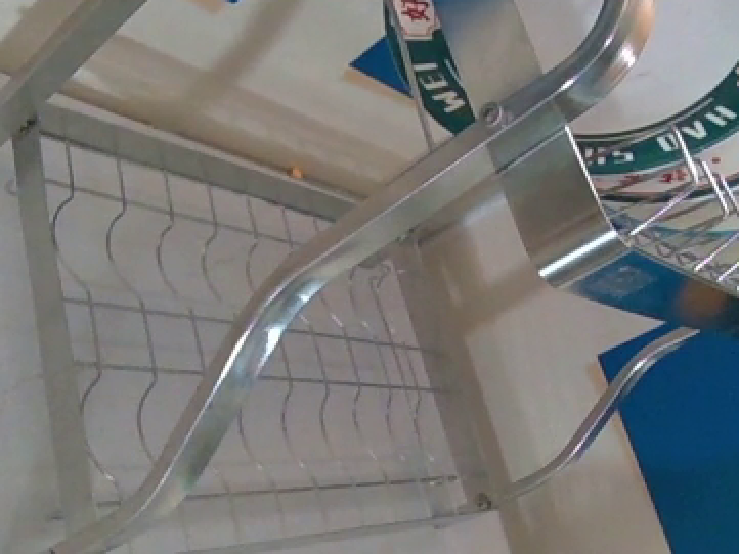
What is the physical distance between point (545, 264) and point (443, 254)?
70.1 cm

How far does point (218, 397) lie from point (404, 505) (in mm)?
346

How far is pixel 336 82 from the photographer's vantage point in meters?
0.72

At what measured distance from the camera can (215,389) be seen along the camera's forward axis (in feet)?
1.09

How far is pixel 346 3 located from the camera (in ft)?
2.08

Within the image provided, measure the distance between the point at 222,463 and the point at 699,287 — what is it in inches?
13.64

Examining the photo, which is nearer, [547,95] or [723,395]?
[547,95]

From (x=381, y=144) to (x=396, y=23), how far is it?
48.8cm

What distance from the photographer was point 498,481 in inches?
33.29

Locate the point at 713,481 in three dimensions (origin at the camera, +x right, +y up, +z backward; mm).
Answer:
(322, -192, -719)

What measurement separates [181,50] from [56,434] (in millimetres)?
325

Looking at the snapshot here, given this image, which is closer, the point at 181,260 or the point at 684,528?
the point at 181,260

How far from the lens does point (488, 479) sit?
2.226ft

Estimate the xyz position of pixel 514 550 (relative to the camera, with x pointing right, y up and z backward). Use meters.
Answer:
(0.143, -0.269, -0.770)

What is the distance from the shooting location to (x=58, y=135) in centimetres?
53.2

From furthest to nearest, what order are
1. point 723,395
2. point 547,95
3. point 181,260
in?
point 723,395
point 181,260
point 547,95

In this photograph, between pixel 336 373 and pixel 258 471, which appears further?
pixel 336 373

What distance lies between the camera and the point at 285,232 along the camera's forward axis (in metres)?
0.67

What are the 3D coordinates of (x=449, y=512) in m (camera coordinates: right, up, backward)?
(0.068, -0.199, -0.669)

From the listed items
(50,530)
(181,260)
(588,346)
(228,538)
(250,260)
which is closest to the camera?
(50,530)

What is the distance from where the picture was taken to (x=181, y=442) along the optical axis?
34.1 cm

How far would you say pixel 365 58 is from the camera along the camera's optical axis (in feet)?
2.28

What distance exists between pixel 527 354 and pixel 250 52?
0.43 m
